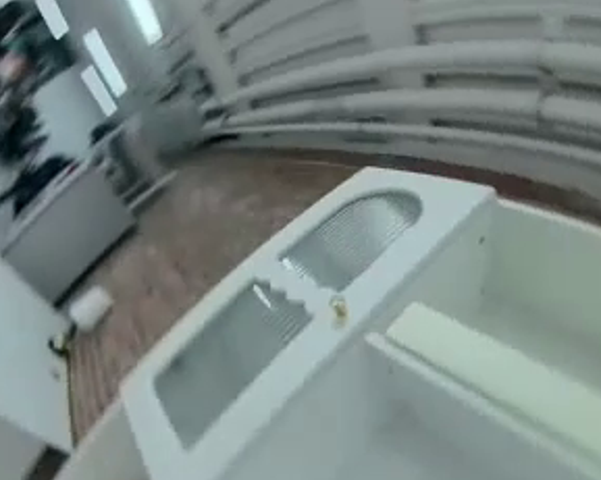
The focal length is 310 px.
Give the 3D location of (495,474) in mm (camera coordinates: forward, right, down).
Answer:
(310, 278, 332)

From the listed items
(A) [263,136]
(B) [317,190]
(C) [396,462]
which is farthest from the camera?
(A) [263,136]

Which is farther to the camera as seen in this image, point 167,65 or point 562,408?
point 167,65

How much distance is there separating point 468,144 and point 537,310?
89.4 cm

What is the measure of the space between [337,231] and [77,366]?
141.2 centimetres

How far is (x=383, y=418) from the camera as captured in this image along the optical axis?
457 millimetres

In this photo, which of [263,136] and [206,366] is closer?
[206,366]

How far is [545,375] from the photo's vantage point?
223mm

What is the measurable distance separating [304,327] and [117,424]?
0.428 metres

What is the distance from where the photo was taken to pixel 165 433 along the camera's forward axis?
0.356 meters

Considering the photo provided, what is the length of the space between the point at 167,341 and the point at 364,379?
32.8cm

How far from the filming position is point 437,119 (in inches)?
48.20

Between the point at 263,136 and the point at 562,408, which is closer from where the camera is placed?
the point at 562,408

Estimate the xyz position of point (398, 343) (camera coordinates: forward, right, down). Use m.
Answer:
(0.323, 0.107, 0.113)

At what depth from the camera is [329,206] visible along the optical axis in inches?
22.99

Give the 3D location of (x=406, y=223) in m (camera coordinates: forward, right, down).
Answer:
(0.460, 0.156, -0.029)

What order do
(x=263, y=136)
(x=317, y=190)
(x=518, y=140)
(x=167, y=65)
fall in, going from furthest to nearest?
(x=167, y=65) → (x=263, y=136) → (x=317, y=190) → (x=518, y=140)

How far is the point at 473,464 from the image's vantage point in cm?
34.3

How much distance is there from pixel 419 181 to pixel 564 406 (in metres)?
0.417

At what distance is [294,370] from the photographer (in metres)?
0.340

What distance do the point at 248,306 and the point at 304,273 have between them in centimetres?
9.9

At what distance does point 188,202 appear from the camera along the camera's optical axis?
201.1 cm

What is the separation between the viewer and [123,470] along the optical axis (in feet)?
1.659
